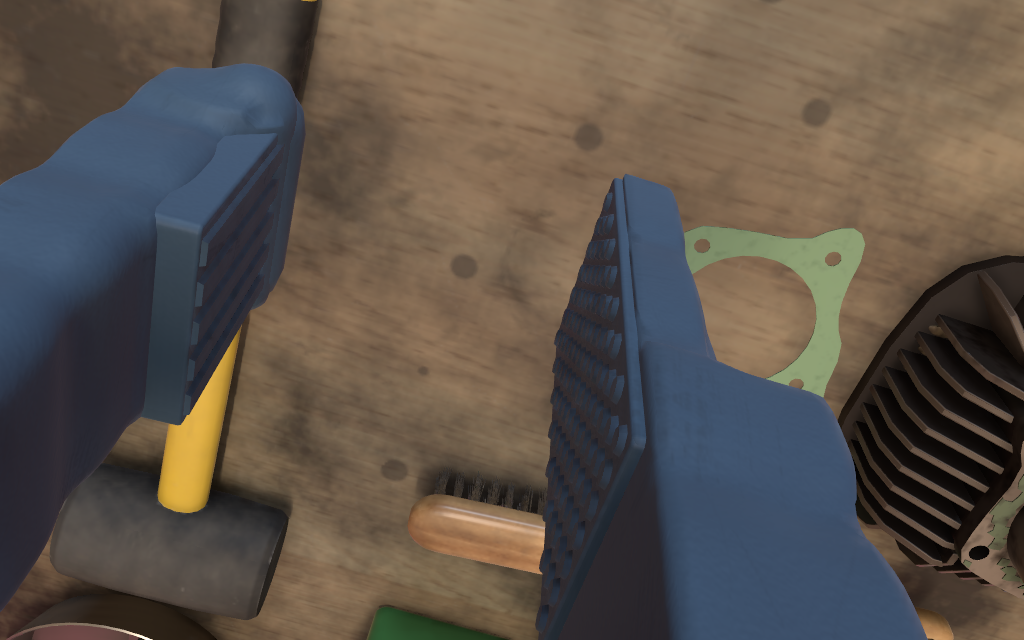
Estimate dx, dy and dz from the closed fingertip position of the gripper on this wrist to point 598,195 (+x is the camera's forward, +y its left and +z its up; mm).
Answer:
(221, -25, 42)

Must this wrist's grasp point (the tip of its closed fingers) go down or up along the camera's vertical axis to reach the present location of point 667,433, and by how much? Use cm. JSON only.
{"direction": "down", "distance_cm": 2.0}

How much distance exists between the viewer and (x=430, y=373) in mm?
415

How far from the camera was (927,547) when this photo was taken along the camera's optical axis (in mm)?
370

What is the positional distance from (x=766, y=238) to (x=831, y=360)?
0.069 metres

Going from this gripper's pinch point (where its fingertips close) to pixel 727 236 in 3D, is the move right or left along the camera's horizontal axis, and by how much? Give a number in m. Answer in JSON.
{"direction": "right", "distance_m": 0.079}

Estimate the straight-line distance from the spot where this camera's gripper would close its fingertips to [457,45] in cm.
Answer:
22.0

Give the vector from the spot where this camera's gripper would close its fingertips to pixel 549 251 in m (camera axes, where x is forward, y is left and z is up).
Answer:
(0.235, -0.005, 0.019)

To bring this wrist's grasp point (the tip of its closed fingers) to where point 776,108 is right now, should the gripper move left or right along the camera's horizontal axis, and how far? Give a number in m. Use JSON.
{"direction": "right", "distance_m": 0.092}

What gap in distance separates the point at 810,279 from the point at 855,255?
0.067 feet

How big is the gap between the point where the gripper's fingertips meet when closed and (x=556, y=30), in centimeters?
21.5

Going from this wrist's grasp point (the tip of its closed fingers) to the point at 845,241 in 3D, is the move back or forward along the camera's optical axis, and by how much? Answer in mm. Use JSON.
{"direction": "forward", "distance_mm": 222}

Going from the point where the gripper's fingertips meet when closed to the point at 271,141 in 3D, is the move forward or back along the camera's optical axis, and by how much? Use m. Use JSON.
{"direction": "back", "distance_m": 0.028}

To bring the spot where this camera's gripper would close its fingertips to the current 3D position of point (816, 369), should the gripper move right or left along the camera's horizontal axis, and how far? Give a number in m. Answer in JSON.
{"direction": "right", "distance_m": 0.127}

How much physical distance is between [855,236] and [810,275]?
24mm

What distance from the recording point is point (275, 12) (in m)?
0.314

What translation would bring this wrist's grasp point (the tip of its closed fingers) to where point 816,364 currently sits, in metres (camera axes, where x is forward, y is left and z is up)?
(0.252, -0.126, -0.030)

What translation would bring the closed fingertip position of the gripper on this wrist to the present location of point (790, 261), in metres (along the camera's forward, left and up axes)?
(0.229, -0.107, 0.015)

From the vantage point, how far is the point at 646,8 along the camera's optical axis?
32.8 cm

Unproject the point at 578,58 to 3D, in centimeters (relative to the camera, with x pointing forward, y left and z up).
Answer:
(33.8, -2.6, 10.1)
